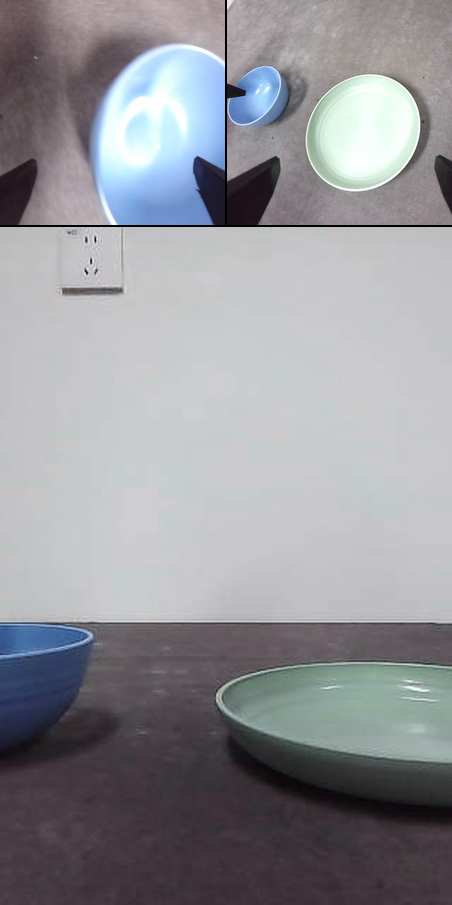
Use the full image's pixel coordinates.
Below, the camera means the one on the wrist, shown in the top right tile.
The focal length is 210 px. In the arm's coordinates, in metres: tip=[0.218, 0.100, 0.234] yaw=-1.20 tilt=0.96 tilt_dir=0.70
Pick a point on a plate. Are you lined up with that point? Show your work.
Plate: pixel (363, 132)
Going straight down, the gripper lands at: (421, 203)
Gap right in the image ≈ -0.078 m
Gap up in the image ≈ 0.114 m
Image right, in the arm's axes = (cos(yaw), sin(yaw)) = (cos(-1.20), sin(-1.20)) = (0.362, -0.932)
Image up, in the arm's axes = (-sin(yaw), cos(yaw)) = (0.932, 0.362)
Move = gap right × image right + gap up × image up = -0.078 × (0.362, -0.932) + 0.114 × (0.932, 0.362) = (0.078, 0.114) m
New position = tip + move = (0.218, 0.100) + (0.078, 0.114) = (0.296, 0.214) m
Distance to move = √(0.078² + 0.114²) = 0.138 m
Lined up (within 0.02 m)? 0.138 ≥ 0.02, so no
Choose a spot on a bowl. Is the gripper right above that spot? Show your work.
Bowl: pixel (255, 95)
Going straight down, the gripper lands at: (421, 203)
Gap right in the image ≈ -0.332 m
Gap up in the image ≈ 0.235 m
Image right, in the arm's axes = (cos(yaw), sin(yaw)) = (cos(-1.20), sin(-1.20)) = (0.362, -0.932)
Image up, in the arm's axes = (-sin(yaw), cos(yaw)) = (0.932, 0.362)
Move = gap right × image right + gap up × image up = -0.332 × (0.362, -0.932) + 0.235 × (0.932, 0.362) = (0.099, 0.394) m
New position = tip + move = (0.218, 0.100) + (0.099, 0.394) = (0.317, 0.494) m
Distance to move = √(0.099² + 0.394²) = 0.406 m
Lined up (within 0.02 m)? 0.406 ≥ 0.02, so no
